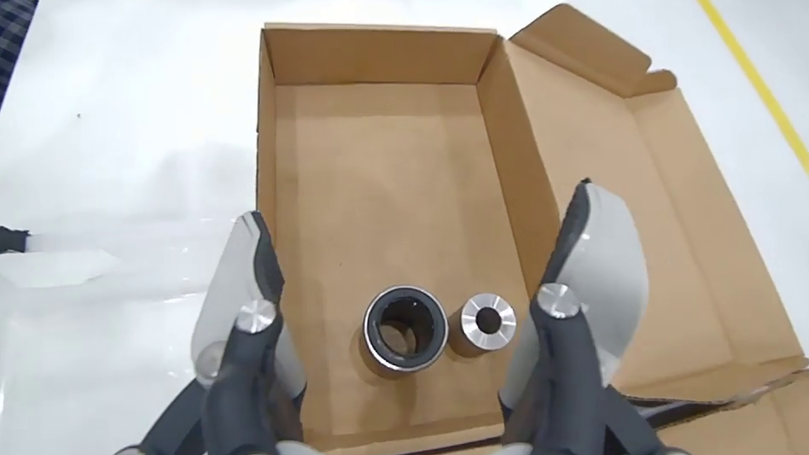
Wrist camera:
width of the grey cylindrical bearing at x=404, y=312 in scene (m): 0.051
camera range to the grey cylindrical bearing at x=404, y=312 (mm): 275
